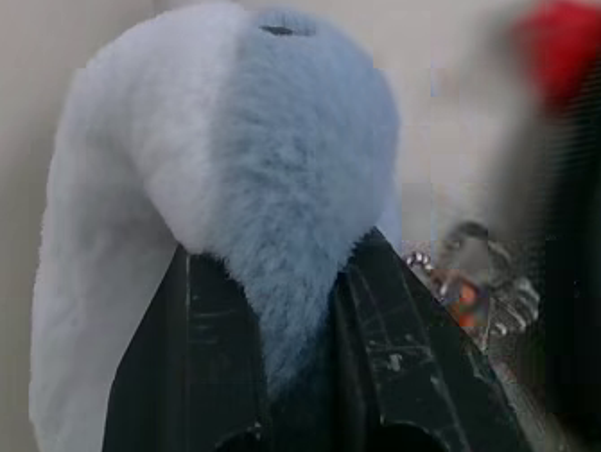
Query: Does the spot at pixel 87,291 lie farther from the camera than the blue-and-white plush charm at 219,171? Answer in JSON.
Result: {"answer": true}
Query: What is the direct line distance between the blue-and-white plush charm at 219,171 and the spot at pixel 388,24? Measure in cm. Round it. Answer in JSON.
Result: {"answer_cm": 11}
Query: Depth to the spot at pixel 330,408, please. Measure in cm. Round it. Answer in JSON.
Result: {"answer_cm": 7}
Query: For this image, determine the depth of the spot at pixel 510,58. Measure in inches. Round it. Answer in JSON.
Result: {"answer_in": 6}
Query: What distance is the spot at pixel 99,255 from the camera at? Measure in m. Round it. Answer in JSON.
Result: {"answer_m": 0.10}
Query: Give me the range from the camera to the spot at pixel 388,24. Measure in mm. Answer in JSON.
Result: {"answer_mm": 165}
